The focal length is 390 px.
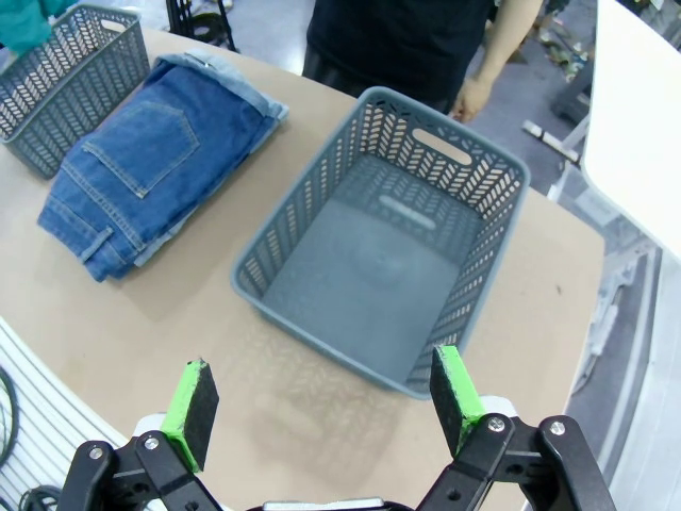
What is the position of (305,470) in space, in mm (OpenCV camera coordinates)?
(-40, 234, 401)

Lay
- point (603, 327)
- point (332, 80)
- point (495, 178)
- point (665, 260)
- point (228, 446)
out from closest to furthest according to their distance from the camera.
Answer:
point (228, 446), point (495, 178), point (332, 80), point (603, 327), point (665, 260)

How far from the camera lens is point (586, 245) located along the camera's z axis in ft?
1.76

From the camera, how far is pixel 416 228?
51.4 centimetres

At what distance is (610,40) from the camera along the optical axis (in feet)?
2.75

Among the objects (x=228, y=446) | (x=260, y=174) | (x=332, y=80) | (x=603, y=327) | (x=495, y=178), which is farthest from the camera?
(x=603, y=327)

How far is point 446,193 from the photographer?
0.54 metres

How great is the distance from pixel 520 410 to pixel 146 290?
50.9 cm

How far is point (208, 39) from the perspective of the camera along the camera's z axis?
5.879 feet

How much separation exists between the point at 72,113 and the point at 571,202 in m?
1.91

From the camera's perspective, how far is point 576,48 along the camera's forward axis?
2150 millimetres

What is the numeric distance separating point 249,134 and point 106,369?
0.36 m

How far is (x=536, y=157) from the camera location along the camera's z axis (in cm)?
171.8

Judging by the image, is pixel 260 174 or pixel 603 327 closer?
pixel 260 174

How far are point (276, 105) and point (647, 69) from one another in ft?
3.83

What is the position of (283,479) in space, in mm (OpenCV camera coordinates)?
(-65, 245, 395)

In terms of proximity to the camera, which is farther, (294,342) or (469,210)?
(469,210)

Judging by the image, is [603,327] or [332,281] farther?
[603,327]

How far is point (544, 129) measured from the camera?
180.0 cm

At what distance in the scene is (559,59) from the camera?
2.04m

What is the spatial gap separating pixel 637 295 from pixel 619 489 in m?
0.93

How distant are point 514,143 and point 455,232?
1.52 metres

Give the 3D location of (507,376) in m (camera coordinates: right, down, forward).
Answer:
(0.216, 0.144, 0.458)
